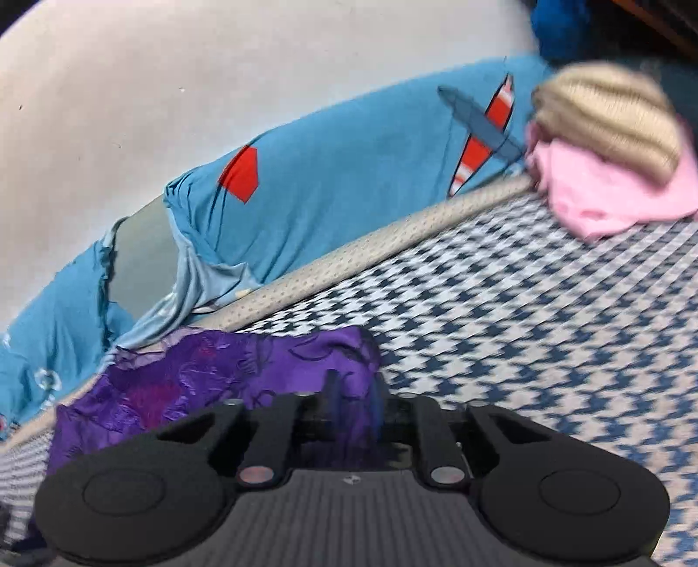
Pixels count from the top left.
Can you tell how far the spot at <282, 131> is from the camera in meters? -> 0.337
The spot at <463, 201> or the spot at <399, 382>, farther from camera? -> spot at <463, 201>
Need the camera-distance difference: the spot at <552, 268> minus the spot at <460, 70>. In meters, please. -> -0.101
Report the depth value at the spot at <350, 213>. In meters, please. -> 0.356
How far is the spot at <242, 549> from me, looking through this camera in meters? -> 0.037
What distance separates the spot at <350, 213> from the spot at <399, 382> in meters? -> 0.210
